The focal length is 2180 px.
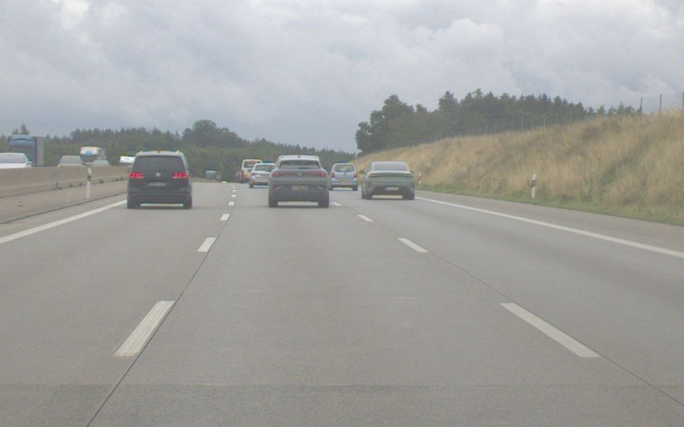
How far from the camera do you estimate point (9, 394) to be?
45.0 ft

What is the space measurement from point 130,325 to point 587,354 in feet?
14.8

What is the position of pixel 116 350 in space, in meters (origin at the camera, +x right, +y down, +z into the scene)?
(-1.73, 1.05, 16.78)

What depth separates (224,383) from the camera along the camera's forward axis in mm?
14470

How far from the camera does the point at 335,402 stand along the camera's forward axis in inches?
528

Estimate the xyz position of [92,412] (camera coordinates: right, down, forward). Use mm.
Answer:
(-1469, 1162, 12852)

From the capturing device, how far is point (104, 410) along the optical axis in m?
13.0

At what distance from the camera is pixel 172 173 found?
61247 millimetres

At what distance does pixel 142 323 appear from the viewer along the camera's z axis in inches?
753

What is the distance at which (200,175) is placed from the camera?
61441 mm

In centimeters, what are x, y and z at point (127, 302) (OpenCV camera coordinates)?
(-217, 89, 2203)

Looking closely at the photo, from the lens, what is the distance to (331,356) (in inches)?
647

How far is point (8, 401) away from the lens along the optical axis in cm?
1335
